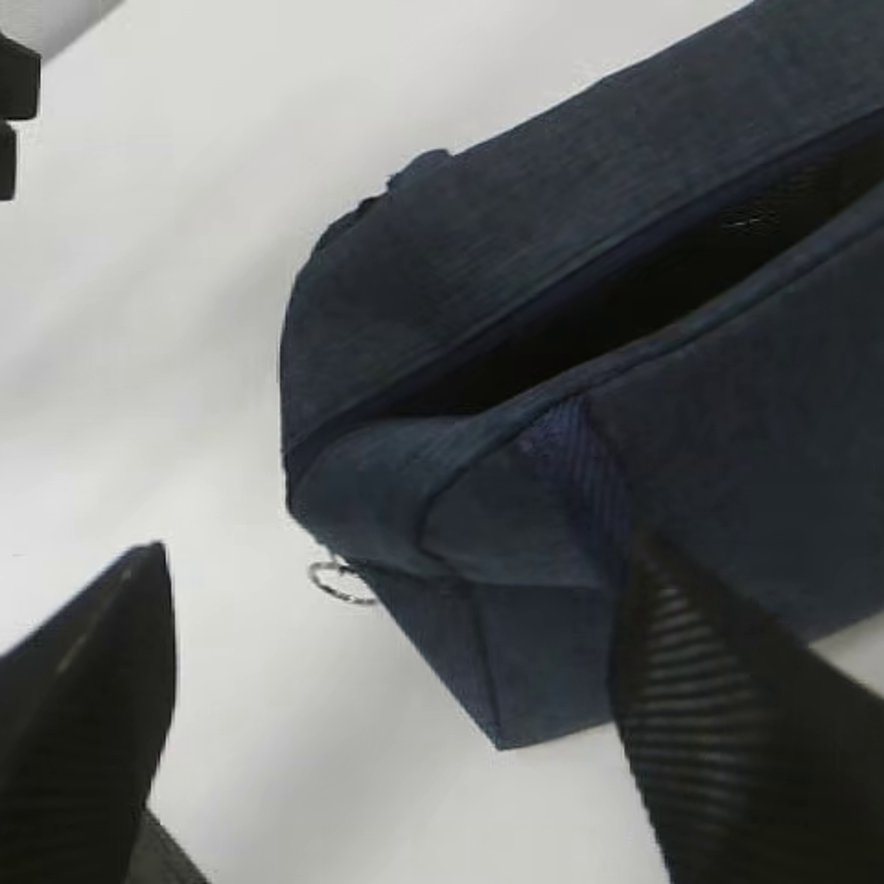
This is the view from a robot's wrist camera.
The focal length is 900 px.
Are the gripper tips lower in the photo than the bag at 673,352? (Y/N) Y
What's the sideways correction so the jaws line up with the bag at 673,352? 6.3 cm to the right
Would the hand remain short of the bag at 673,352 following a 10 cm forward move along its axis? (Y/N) N
